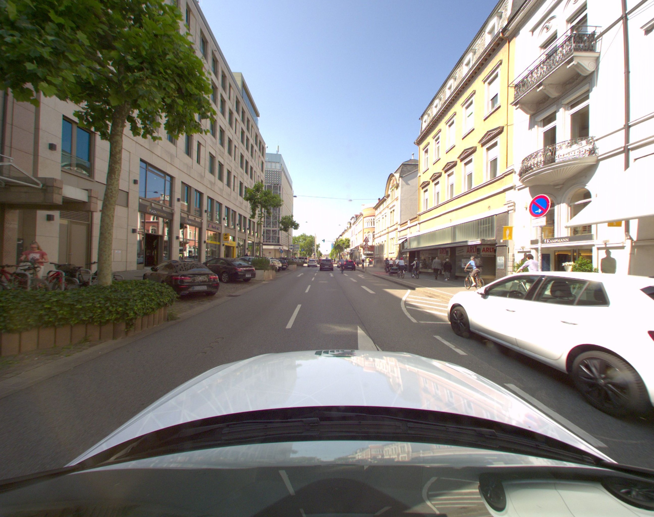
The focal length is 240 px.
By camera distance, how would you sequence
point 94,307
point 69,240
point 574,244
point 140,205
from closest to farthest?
point 94,307 < point 574,244 < point 69,240 < point 140,205

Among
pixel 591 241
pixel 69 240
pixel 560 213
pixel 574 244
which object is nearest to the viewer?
pixel 591 241

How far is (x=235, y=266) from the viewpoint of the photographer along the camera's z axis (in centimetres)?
1443

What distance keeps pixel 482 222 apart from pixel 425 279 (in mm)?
5571

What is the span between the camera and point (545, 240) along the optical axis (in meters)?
11.3

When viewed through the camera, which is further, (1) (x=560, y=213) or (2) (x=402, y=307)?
(1) (x=560, y=213)

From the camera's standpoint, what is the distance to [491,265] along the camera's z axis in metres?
16.0

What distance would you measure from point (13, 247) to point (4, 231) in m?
0.66

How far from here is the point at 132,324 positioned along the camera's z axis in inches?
200

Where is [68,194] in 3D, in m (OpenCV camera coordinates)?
(-10.15, -2.39, 9.43)

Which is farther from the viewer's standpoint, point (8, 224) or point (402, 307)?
point (8, 224)

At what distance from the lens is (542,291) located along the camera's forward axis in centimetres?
347

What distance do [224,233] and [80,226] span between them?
751 inches

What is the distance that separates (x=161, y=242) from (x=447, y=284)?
21.9 meters

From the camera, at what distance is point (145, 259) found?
2713cm

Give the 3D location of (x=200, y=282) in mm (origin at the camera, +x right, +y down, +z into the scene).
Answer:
(-4824, 910, 9028)

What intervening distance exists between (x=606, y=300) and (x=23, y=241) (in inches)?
738

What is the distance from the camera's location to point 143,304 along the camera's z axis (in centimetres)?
516

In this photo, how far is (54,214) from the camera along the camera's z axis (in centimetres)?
1175

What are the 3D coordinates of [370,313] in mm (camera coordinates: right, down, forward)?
(1094, 1560, 6913)

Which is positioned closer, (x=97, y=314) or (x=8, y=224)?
(x=97, y=314)

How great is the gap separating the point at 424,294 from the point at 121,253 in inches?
730

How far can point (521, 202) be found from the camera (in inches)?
510
